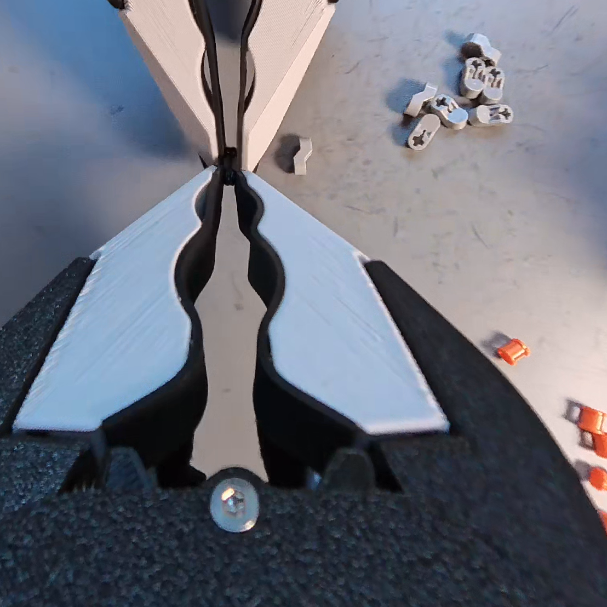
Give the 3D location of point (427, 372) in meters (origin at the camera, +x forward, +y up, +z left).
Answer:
(0.080, -0.010, -0.019)

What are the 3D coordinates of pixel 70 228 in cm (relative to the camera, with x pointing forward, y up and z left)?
(17.1, 3.3, 9.9)

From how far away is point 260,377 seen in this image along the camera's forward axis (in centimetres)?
7.9

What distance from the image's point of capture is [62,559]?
1.96 inches

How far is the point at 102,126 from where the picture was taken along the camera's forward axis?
0.553 ft

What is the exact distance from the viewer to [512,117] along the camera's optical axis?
0.186 meters

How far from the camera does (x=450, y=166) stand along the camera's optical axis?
185mm

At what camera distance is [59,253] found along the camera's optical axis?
17.1 cm

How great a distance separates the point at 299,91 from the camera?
17.6 centimetres

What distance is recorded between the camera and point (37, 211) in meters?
0.169

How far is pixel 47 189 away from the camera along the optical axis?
0.552 ft

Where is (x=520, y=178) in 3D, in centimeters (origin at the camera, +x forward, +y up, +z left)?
(18.8, 5.4, -8.6)
